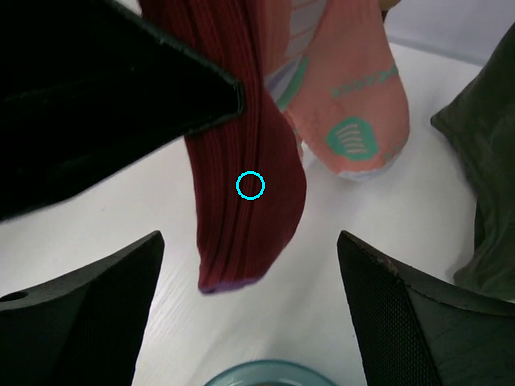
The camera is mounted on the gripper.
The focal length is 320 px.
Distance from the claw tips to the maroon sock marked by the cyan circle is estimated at 3 cm.
